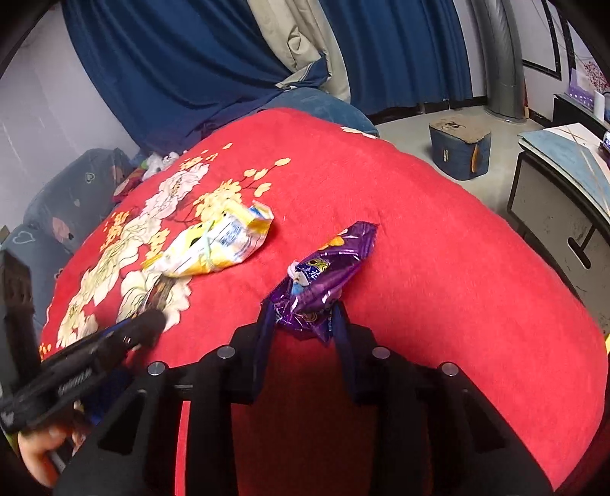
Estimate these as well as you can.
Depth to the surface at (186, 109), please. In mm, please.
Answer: 1148
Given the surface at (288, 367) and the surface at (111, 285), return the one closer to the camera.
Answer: surface at (288, 367)
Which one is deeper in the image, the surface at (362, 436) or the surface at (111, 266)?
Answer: surface at (111, 266)
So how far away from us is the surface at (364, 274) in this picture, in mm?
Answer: 129
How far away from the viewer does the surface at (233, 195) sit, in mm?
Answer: 236
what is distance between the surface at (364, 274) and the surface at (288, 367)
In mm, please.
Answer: 65
